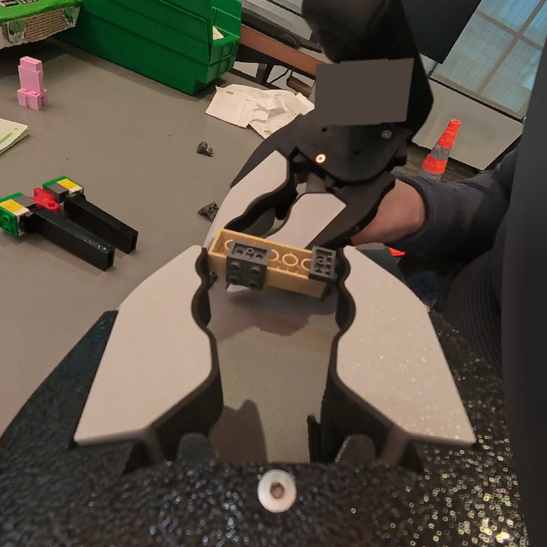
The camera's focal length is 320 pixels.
### Is the camera more than 30 cm away from point [240, 455]?
nope

### Depth of the long tan brick at [290, 261] from the viewer (cm)? Answer in a sentence.
The distance between the lens and the long tan brick at [290, 261] is 13.1 cm.

### How big is the depth gap between point [76, 30] and point [228, 432] (cm)? Answer in a sentence.
From the viewpoint, point [76, 30] is farther than point [228, 432] by approximately 30.0 cm.

### Estimate the distance from the camera to point [10, 15]. In cm, please. Answer in a sentence.
Seen from the camera, point [10, 15] lies at a depth of 30.1 cm.

### Point [164, 271] is how far from the camera (cm)? Answer in a sentence.
From the viewpoint of this photo, point [164, 271] is 10.8 cm away.

### What's the camera depth reading for point [149, 287] (cm)? Answer in a sentence.
Point [149, 287] appears at a camera distance of 10.1 cm.

